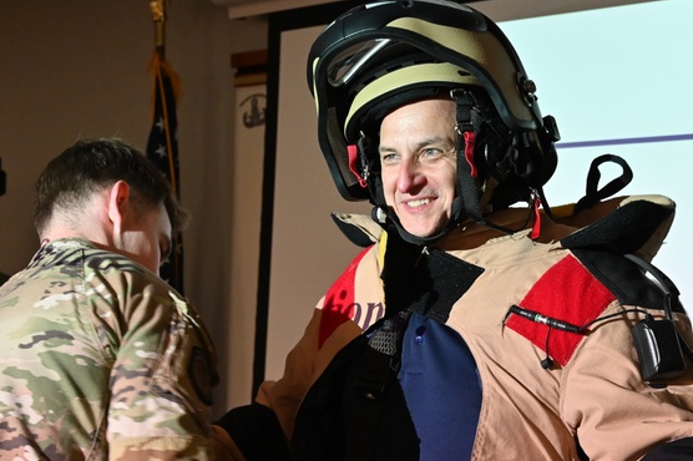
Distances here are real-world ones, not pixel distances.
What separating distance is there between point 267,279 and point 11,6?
5.83ft

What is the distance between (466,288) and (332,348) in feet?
0.83

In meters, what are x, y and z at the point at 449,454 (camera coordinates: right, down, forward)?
(0.14, 0.31, 1.73)

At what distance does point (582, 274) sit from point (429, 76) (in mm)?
378

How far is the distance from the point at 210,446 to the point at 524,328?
465 mm

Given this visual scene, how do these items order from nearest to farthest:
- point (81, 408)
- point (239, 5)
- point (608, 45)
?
point (81, 408)
point (608, 45)
point (239, 5)

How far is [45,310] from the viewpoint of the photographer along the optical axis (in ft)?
5.65

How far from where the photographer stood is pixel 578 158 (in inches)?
125

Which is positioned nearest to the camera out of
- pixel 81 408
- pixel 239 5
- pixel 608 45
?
pixel 81 408

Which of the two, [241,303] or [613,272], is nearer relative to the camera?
[613,272]

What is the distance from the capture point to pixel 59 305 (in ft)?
5.65

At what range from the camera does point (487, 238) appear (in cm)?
188

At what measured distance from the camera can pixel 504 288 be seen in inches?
70.4

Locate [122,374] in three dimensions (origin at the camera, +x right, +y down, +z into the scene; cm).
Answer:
(-31, 20, 168)

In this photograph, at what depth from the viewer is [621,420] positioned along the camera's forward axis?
1627mm

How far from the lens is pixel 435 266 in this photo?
1887 millimetres

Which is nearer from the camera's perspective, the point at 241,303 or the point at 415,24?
the point at 415,24

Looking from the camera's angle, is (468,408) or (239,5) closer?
(468,408)

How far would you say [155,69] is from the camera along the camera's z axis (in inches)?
153

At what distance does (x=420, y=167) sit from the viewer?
1883mm

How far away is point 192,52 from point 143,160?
2260 mm

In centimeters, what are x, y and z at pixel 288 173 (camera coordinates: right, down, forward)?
(-18, -17, 377)

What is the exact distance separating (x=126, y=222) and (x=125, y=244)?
4cm
